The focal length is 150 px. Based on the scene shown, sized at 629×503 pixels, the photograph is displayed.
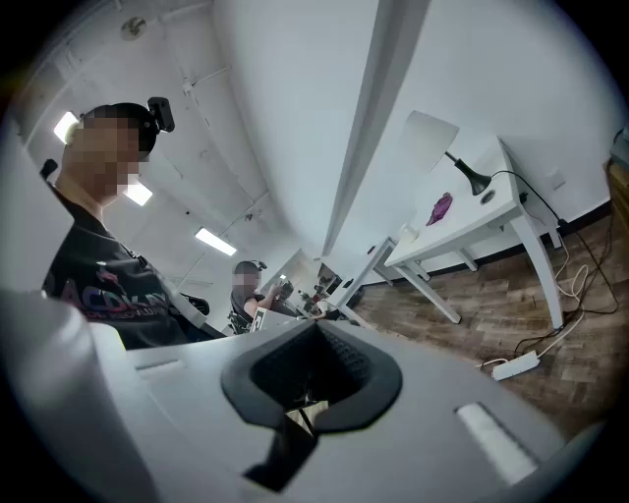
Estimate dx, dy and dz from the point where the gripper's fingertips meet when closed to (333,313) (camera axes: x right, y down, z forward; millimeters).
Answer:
(367, 1403, 2944)

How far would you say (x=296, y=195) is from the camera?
222.9 cm

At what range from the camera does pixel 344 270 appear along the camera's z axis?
4057mm

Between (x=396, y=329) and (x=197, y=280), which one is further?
(x=197, y=280)

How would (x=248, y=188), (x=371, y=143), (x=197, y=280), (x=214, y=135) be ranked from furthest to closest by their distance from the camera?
1. (x=197, y=280)
2. (x=248, y=188)
3. (x=214, y=135)
4. (x=371, y=143)

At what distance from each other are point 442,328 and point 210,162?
3.334 metres

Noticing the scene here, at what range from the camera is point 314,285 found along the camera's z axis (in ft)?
16.941

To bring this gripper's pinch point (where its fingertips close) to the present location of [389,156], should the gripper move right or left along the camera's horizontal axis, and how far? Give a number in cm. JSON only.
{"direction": "right", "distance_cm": 53.4}

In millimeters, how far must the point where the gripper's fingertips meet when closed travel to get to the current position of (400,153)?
1163

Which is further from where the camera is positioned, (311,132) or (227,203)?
(227,203)

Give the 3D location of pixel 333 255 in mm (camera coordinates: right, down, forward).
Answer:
(423, 227, 3762)

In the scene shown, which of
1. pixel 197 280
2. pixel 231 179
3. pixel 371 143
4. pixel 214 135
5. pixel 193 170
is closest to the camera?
pixel 371 143

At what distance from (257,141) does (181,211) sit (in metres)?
1.653

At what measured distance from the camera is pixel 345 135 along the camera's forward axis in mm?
872

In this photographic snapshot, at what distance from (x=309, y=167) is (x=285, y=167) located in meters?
0.506

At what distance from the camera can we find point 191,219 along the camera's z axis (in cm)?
213.6

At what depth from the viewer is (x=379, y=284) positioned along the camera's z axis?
9.577 ft

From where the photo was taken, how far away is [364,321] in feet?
4.482

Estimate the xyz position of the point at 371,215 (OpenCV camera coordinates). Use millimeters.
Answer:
(604, -353, 1589)

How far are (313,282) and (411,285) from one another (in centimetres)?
374.1

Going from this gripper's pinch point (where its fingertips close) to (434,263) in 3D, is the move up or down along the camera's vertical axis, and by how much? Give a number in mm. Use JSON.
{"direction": "down", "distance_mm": 126}

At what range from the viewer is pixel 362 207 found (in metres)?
1.598

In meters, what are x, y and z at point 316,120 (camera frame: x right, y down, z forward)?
(-0.001, -0.955, 0.916)

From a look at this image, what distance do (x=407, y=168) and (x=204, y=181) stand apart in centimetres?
264.6

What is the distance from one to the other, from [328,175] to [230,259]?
385.6cm

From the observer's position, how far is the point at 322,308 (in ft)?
10.015

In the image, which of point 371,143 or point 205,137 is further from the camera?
point 205,137
